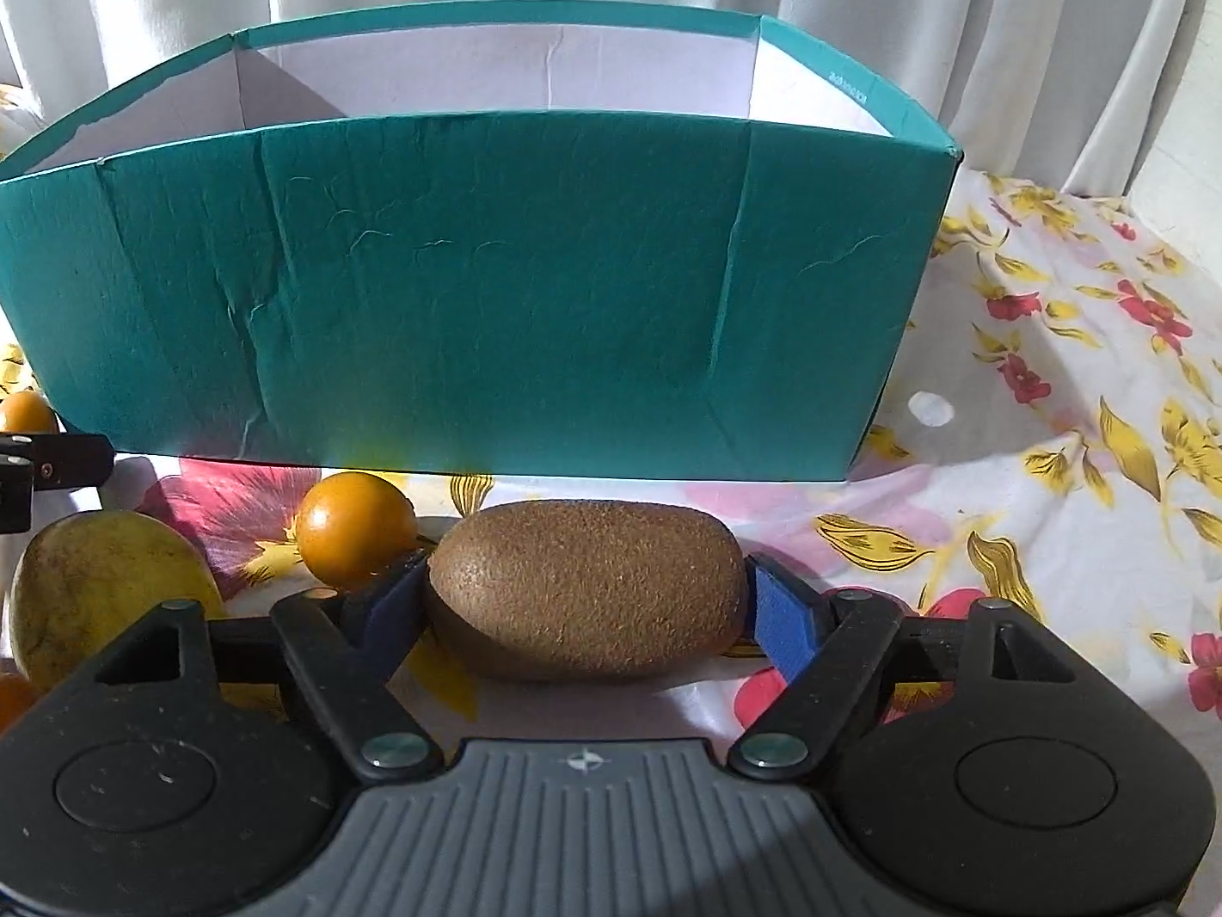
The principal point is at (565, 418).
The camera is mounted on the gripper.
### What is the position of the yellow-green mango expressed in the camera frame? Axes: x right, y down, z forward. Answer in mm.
(-91, 35, 94)

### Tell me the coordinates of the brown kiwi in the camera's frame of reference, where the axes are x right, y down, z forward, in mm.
(0, 32, 114)

